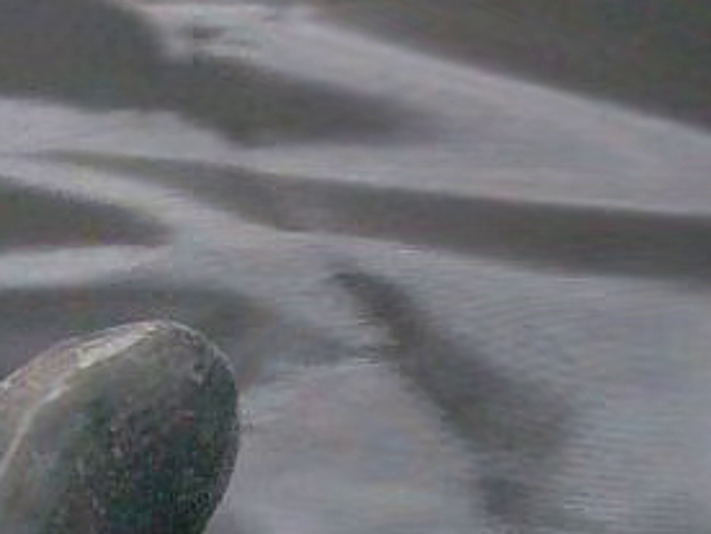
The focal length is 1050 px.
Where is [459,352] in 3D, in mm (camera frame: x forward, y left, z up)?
(207, -20, -17)

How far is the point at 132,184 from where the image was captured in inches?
10.71

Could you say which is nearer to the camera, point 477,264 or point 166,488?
point 166,488

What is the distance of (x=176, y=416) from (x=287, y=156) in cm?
18.0

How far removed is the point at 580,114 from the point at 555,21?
0.045 metres

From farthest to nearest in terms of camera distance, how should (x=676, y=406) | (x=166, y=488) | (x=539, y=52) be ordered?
1. (x=539, y=52)
2. (x=676, y=406)
3. (x=166, y=488)

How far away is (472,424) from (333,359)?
3.4cm

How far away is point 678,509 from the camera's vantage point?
0.171 meters

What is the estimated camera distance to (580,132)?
0.245 m

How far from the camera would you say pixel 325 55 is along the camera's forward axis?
0.296 m

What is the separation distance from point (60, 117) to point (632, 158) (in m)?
0.158

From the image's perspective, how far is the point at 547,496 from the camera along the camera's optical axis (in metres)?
0.180

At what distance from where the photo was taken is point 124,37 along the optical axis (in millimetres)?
322

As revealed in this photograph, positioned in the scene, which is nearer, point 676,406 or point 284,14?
point 676,406

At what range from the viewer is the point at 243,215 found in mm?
252

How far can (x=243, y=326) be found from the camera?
8.94 inches

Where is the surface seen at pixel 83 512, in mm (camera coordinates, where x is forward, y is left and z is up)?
(72, 18, -16)

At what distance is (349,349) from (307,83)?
0.322ft

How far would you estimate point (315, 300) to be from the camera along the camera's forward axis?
0.744ft

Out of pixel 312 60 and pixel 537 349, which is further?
pixel 312 60

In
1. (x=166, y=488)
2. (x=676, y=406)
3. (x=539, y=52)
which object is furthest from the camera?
(x=539, y=52)

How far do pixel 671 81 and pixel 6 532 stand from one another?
21.8cm

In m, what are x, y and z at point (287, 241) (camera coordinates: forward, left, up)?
(0.243, 0.015, 0.006)
